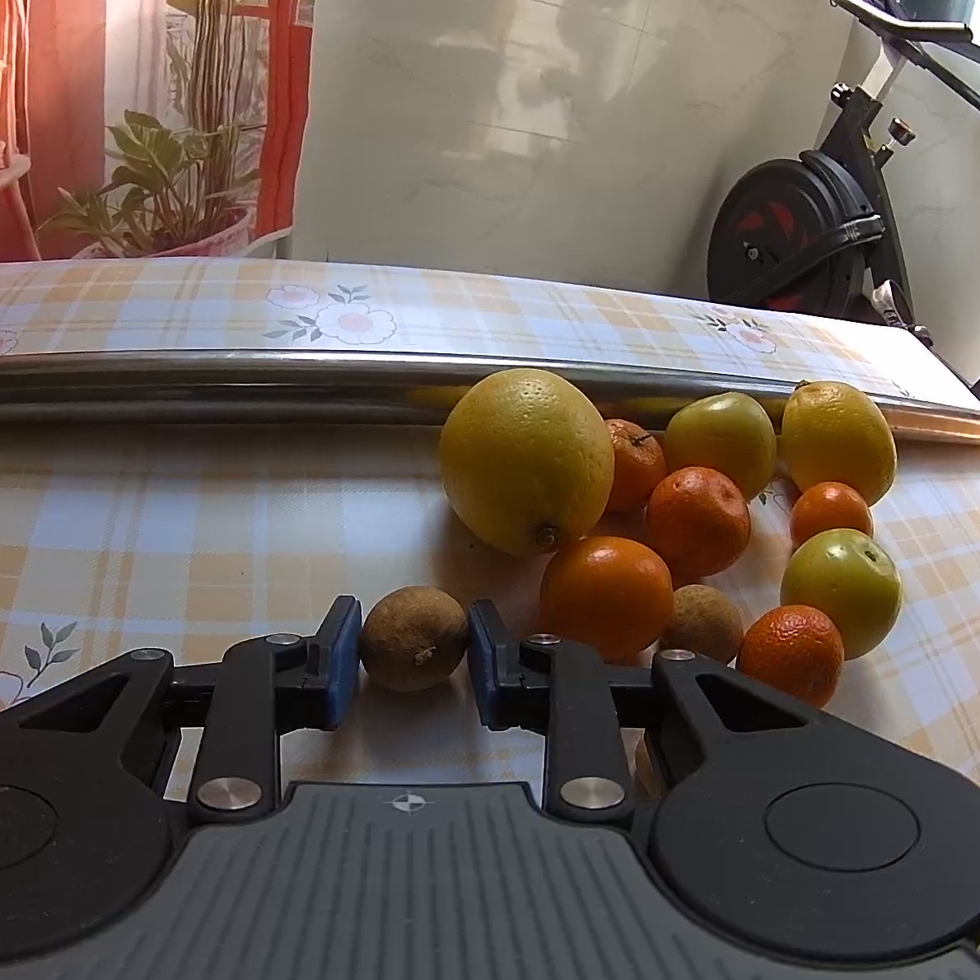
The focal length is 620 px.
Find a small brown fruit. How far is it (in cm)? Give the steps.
Pixel: (414, 637)
Edges: (413, 585), (413, 692)
Size in pixels = 692 - 585 = 107 px
Real size: about 2.6 cm
Depth = focal length * real size / size in pixels = 620 * 2.6 / 107 = 15.1 cm
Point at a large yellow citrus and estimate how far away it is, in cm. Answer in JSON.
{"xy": [525, 462], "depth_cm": 16.7}
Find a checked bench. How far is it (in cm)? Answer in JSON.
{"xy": [93, 536], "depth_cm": 17.9}
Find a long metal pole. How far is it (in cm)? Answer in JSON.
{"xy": [93, 384], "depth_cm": 20.2}
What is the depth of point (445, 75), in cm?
105.6
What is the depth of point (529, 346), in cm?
30.2
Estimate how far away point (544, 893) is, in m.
0.046
